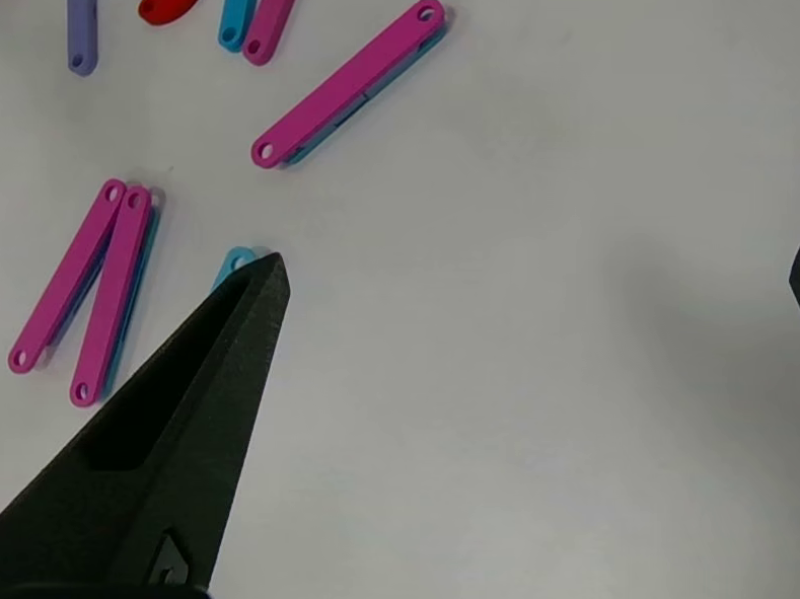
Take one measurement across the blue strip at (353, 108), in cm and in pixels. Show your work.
Real size ≈ 11.3 cm
Edge pixels: (287, 164), (446, 30)
Size in the image = sqrt((446 - 287)^2 + (164 - 30)^2) = 208 px
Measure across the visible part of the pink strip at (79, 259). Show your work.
Real size ≈ 12.9 cm
Edge pixels: (16, 372), (122, 183)
Size in the image = sqrt((122 - 16)^2 + (372 - 183)^2) = 217 px
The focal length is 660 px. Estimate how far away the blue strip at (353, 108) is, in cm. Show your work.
Depth = focal length * real size / size in the image = 660 * 11.3 / 208 = 35.9 cm
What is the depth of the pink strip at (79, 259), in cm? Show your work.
Depth = focal length * real size / size in the image = 660 * 12.9 / 217 = 39.2 cm
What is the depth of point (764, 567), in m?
0.252
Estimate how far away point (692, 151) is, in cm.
29.5
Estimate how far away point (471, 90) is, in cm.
33.9
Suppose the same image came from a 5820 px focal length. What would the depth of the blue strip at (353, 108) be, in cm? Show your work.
Depth = focal length * real size / size in the image = 5820 * 11.3 / 208 = 316.2 cm
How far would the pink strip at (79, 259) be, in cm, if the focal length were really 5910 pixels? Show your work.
Depth = focal length * real size / size in the image = 5910 * 12.9 / 217 = 351.3 cm
